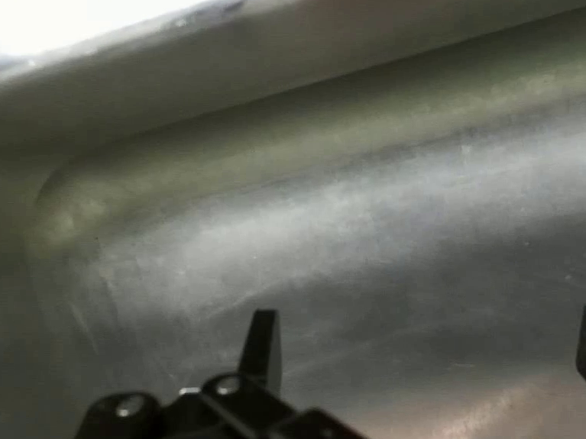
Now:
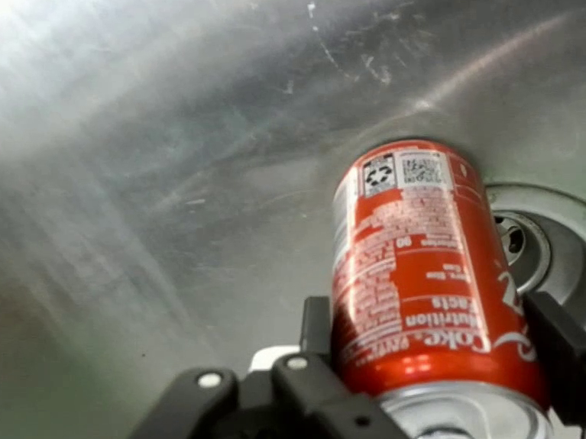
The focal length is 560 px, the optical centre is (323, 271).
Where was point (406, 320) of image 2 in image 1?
out of view
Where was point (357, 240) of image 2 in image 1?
out of view
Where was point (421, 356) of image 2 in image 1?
out of view
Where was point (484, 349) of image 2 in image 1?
out of view
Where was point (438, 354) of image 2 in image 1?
out of view
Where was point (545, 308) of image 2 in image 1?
on the gripper
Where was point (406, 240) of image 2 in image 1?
out of view
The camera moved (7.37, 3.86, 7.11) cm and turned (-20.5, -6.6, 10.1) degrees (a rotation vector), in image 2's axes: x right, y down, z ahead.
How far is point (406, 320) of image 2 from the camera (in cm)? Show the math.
Match in image 1: out of view, so can't triangulate
Estimated depth ≈ 13.6 cm
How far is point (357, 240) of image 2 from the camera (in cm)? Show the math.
Match in image 1: out of view, so can't triangulate
Estimated depth ≈ 16.5 cm
